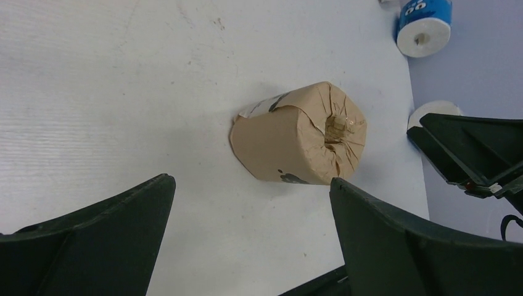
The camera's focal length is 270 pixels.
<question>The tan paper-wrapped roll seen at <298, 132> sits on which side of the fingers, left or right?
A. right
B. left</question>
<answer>A. right</answer>
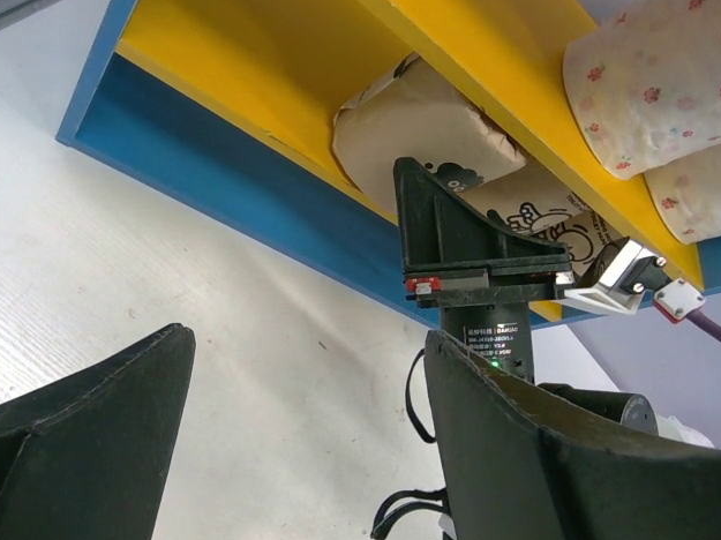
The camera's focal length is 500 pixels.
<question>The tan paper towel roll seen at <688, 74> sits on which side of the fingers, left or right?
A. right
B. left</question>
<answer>A. right</answer>
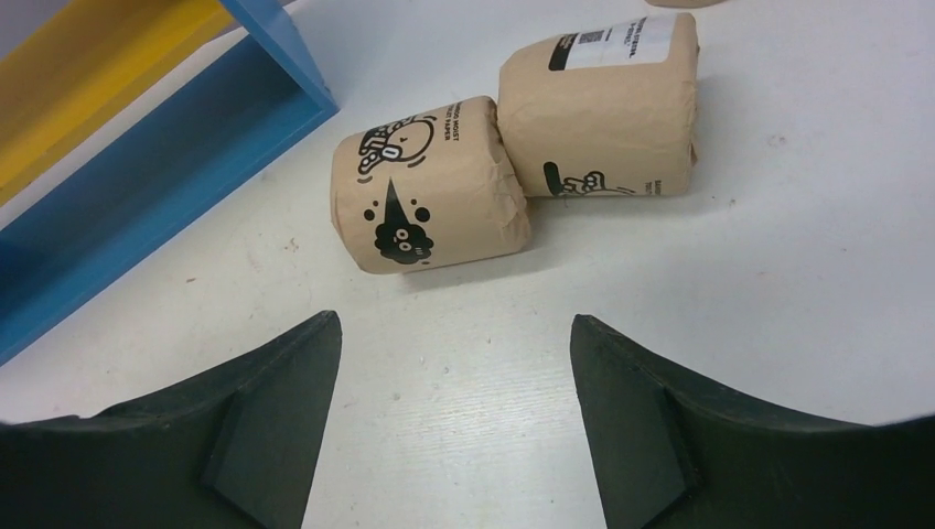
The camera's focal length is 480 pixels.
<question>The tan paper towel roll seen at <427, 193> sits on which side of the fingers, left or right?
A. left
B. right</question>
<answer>A. left</answer>
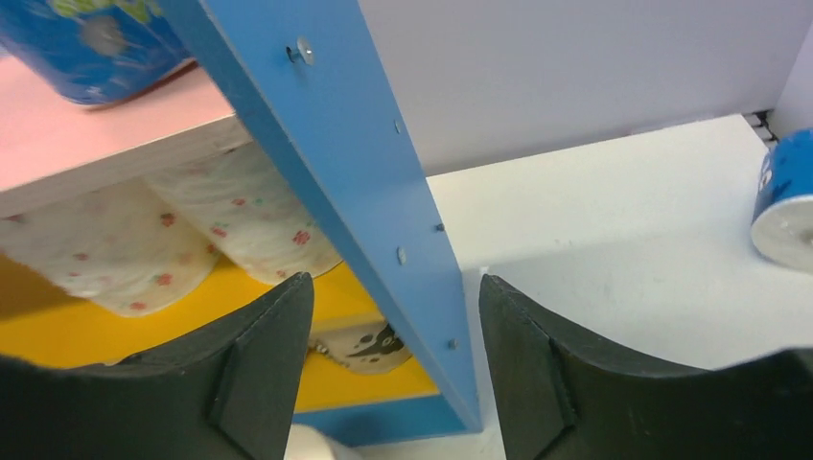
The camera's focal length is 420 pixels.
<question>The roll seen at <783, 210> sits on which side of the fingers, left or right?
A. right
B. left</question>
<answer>A. right</answer>
